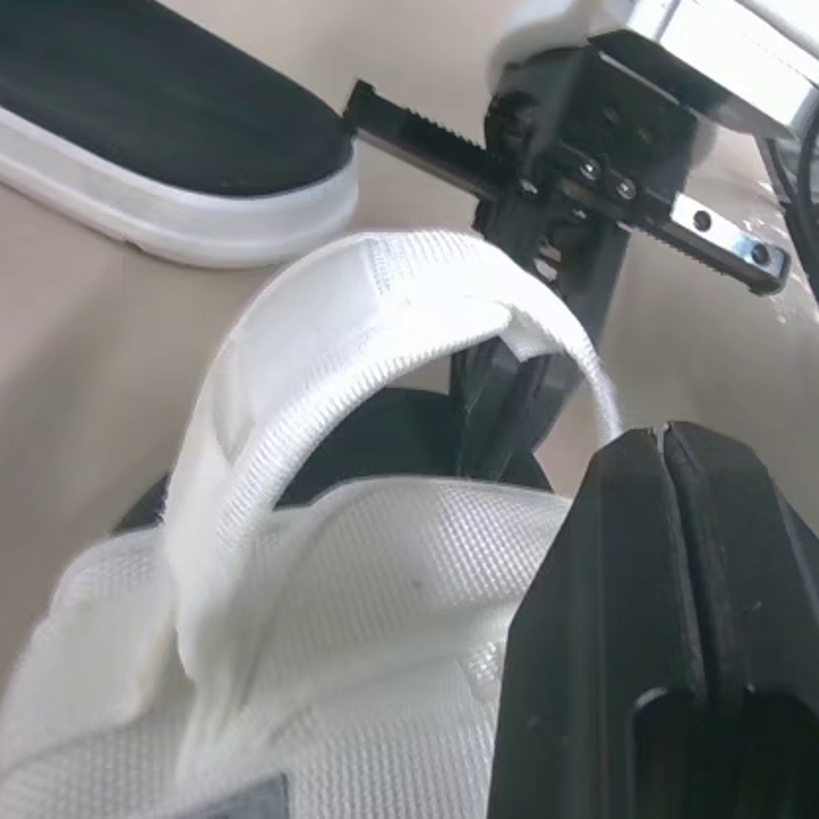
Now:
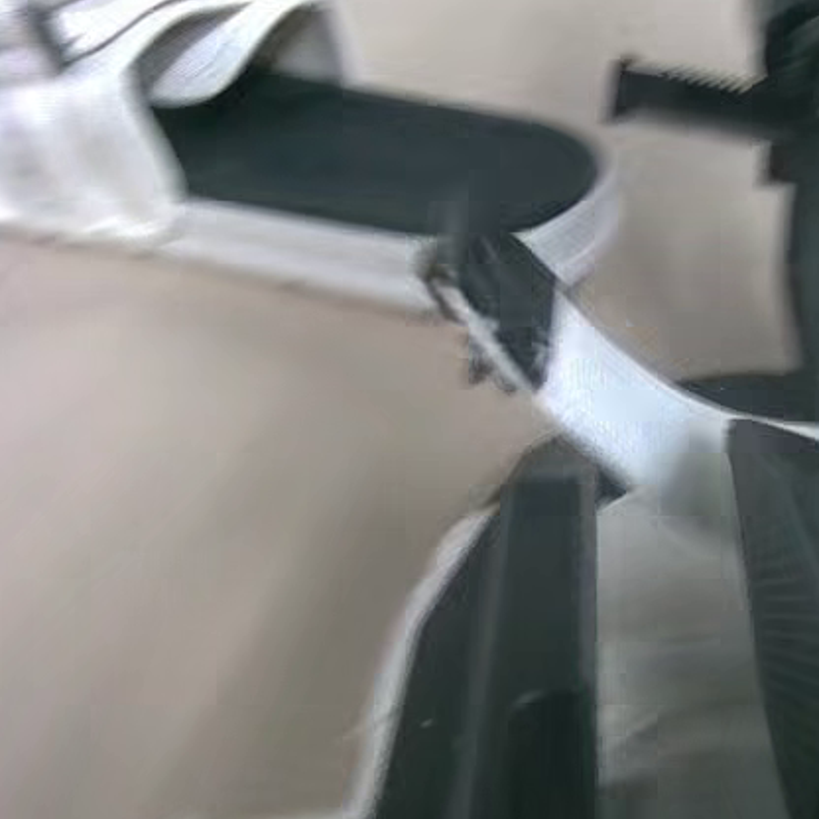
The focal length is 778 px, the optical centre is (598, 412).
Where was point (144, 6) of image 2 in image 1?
out of view
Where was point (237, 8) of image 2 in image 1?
out of view
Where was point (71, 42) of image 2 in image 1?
out of view
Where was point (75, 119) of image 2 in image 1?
out of view
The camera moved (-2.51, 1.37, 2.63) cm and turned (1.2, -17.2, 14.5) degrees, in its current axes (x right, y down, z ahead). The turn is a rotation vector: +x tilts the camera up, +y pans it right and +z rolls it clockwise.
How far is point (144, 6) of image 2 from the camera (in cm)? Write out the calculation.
Match in image 1: out of view, so can't triangulate
Depth ≈ 20.6 cm
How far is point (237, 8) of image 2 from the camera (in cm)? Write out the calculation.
Match in image 1: out of view, so can't triangulate
Depth ≈ 22.6 cm
